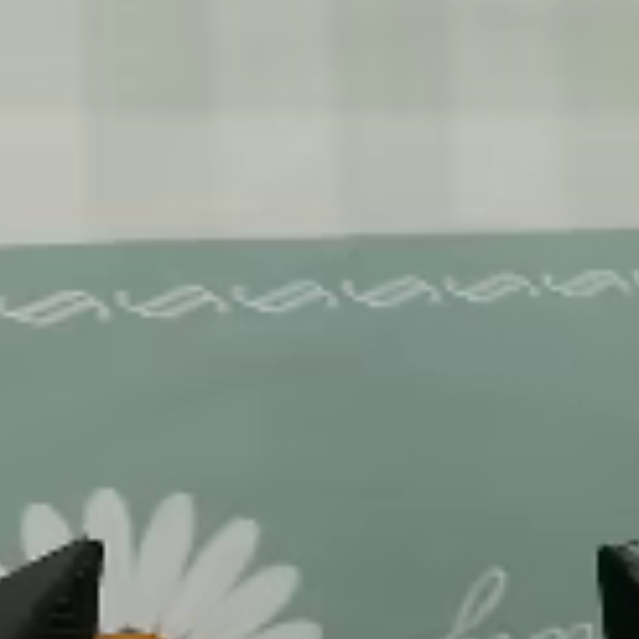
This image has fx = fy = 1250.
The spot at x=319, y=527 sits 373 mm from the camera.
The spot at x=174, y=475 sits 361 mm from the camera.
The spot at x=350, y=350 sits 384 mm from the camera.
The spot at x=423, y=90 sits 402 mm from the camera.
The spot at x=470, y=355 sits 396 mm from the camera.
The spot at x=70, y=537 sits 349 mm from the camera.
